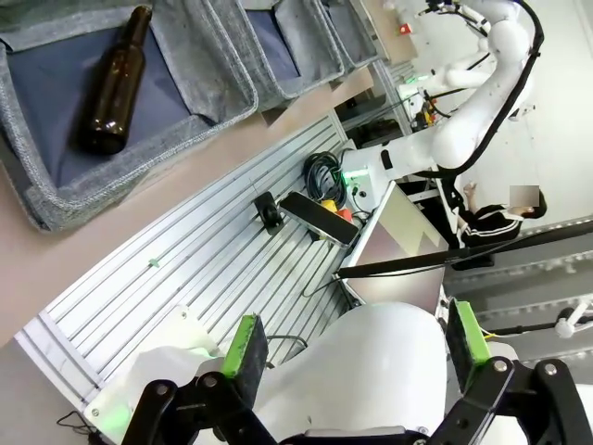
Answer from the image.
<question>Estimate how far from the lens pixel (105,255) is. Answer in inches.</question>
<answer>11.8 in</answer>
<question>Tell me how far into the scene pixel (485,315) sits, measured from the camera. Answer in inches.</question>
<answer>105.8 in</answer>
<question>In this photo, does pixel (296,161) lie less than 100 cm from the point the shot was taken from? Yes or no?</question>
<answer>yes</answer>
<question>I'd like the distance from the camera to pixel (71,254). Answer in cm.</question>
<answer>26.9 cm</answer>
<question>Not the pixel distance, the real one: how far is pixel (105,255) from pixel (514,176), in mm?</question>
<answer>3484 mm</answer>
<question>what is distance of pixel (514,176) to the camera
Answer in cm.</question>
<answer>281.6 cm</answer>
